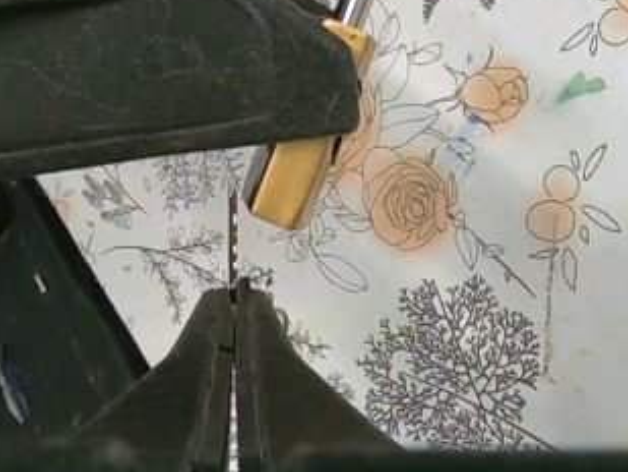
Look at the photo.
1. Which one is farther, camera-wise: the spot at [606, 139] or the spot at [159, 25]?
The spot at [606, 139].
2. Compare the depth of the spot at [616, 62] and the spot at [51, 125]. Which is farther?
The spot at [616, 62].
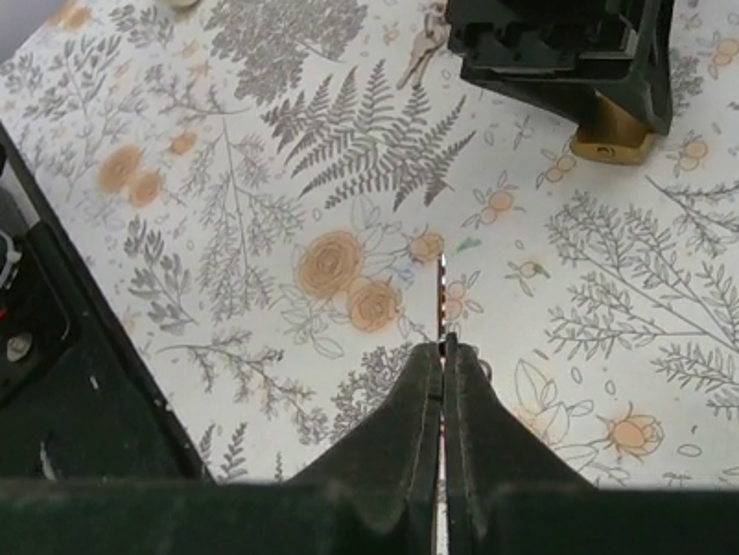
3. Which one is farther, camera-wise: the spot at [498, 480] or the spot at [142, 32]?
The spot at [142, 32].
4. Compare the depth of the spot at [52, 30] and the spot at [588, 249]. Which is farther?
The spot at [52, 30].
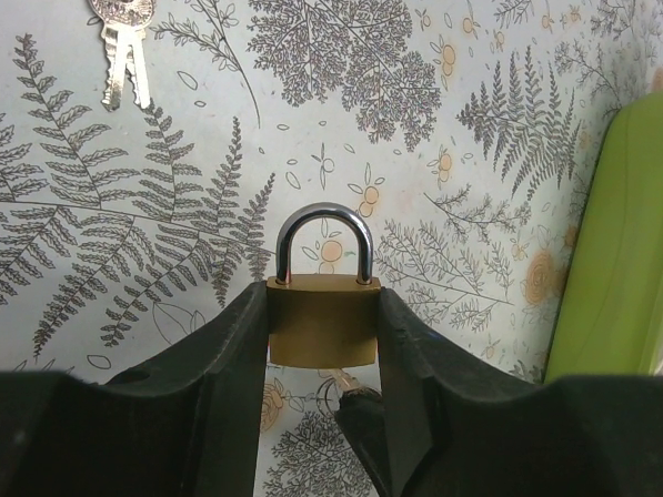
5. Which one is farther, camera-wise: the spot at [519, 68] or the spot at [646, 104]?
The spot at [646, 104].
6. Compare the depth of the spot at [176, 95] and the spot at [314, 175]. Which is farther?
The spot at [314, 175].
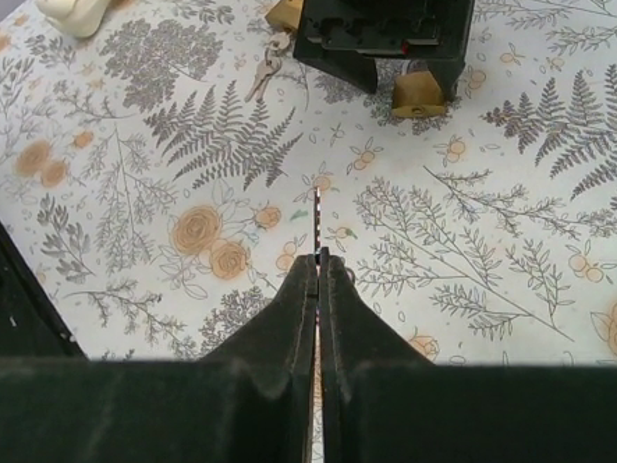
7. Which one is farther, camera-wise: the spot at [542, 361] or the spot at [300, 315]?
The spot at [542, 361].
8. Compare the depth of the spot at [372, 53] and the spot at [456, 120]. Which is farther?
The spot at [456, 120].
